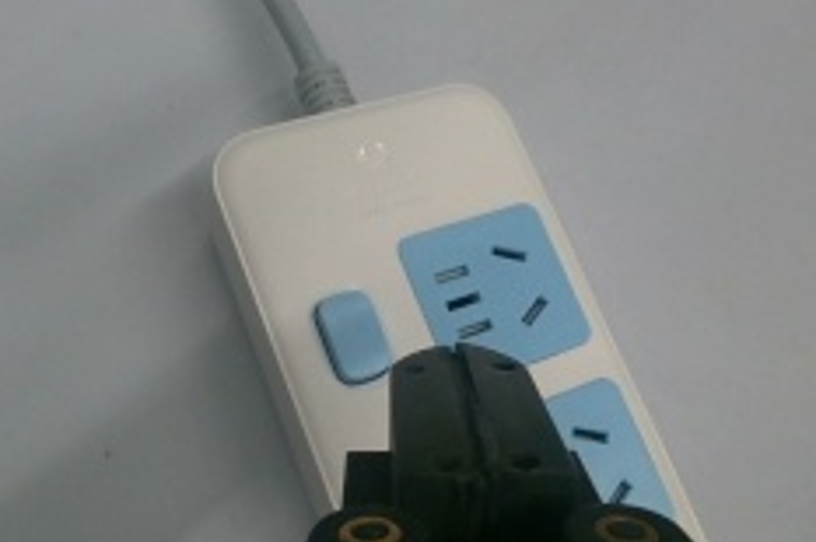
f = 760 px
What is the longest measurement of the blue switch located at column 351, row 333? I'd guess 0.018 metres.
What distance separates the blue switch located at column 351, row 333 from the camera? 0.154 metres, roughly.
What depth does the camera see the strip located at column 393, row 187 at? It's 0.165 metres away.
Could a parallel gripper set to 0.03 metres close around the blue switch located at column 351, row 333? yes
